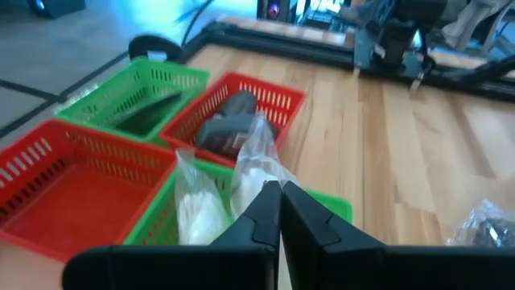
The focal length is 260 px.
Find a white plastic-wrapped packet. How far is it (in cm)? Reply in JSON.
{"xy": [203, 217], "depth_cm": 17.3}
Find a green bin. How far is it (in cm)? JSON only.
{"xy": [150, 77], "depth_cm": 38.0}
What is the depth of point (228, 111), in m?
0.320
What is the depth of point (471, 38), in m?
1.746
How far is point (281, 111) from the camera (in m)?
0.349
